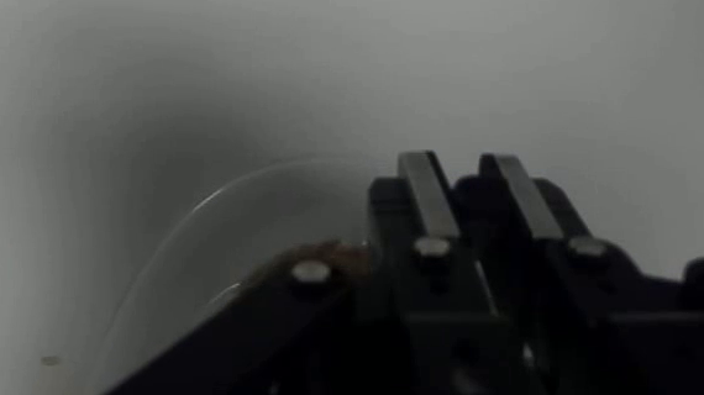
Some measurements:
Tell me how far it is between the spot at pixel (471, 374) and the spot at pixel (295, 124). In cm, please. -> 26.8 centimeters
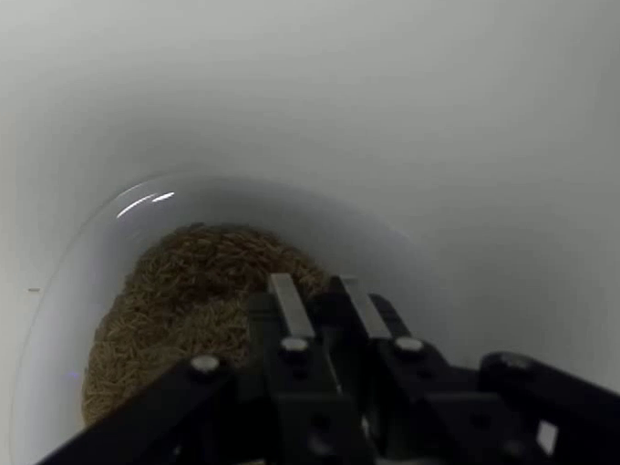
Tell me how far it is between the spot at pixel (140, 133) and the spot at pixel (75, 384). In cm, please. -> 15.8 centimeters
